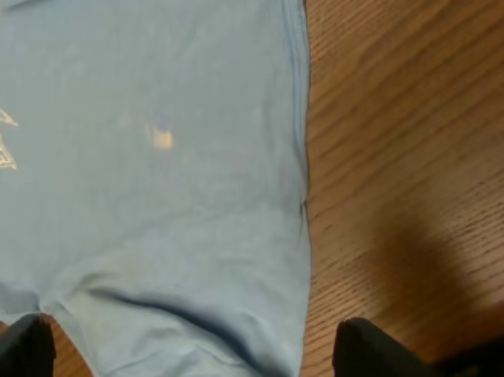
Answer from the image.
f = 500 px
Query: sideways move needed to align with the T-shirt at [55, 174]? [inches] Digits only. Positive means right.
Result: -4.0
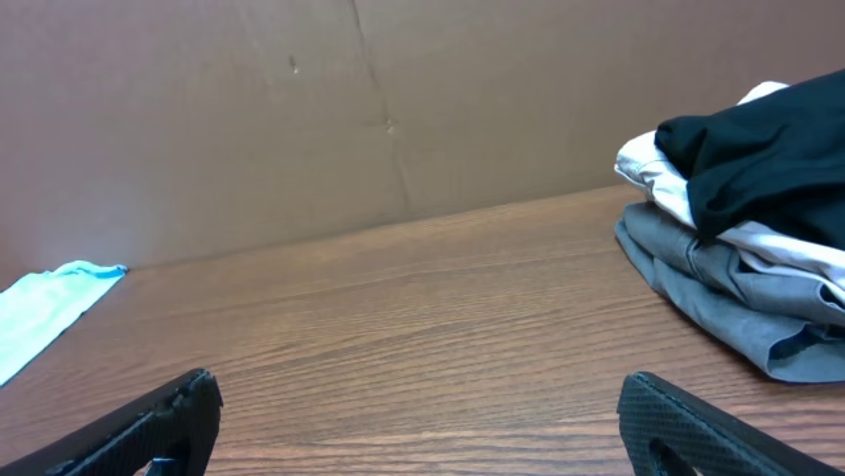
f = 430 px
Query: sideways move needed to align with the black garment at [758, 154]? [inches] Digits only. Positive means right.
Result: 10.1
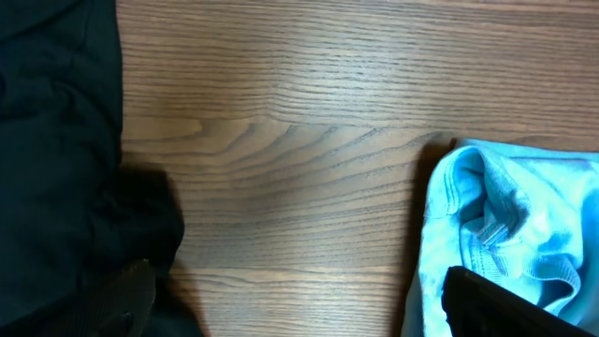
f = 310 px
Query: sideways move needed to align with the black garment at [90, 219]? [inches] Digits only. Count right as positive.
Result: -5.6
